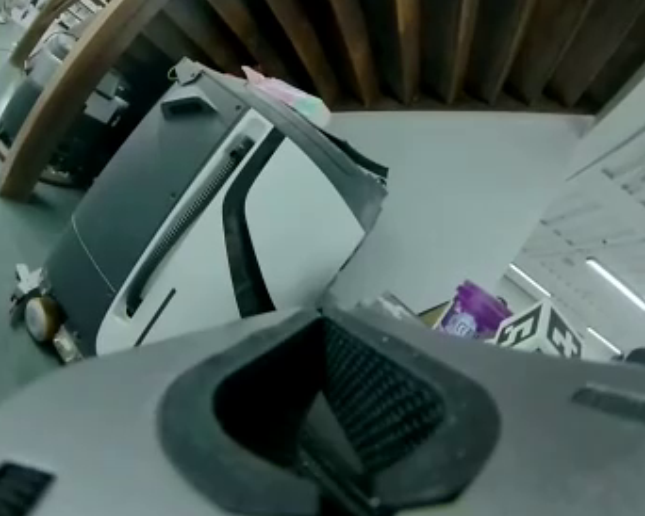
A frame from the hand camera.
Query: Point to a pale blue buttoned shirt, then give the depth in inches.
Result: I can't find the pale blue buttoned shirt in this picture.
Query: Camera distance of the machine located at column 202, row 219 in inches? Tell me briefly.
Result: Around 23.1 inches.
